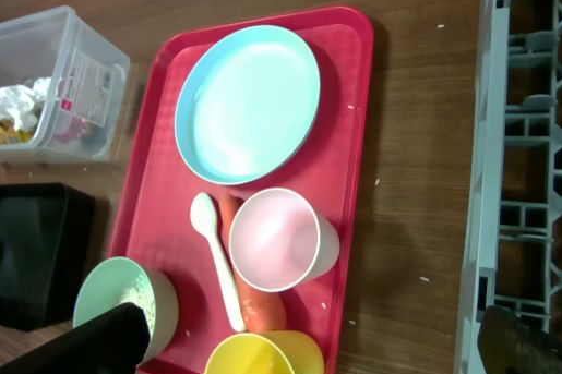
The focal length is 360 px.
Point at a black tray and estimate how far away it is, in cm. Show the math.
Position in the image: (37, 219)
Edges: (11, 327), (36, 185)
Size in the image = sqrt((36 - 11)^2 + (327 - 185)^2) = 144 px
Real size ≈ 19.2 cm
Depth = focal length * real size / size in the image = 360 * 19.2 / 144 = 48.0 cm
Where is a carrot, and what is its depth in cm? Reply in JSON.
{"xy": [263, 312], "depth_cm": 30.5}
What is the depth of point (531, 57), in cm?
28.1
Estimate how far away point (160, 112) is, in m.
0.461
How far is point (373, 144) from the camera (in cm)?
33.9
